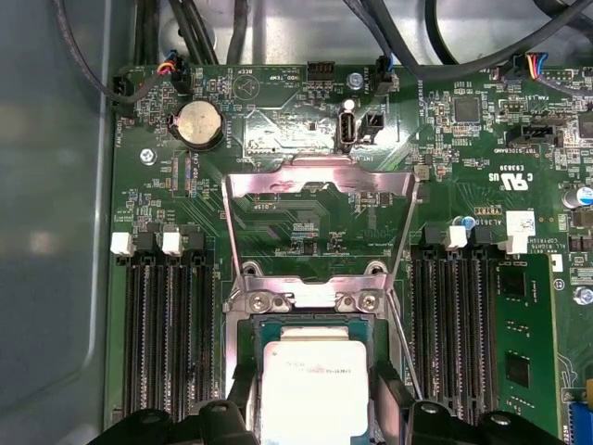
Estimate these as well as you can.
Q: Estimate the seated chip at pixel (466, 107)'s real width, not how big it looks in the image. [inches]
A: 0.5 inches
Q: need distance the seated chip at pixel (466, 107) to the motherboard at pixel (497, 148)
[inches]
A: 0.9 inches
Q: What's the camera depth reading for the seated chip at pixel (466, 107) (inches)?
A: 6.7 inches
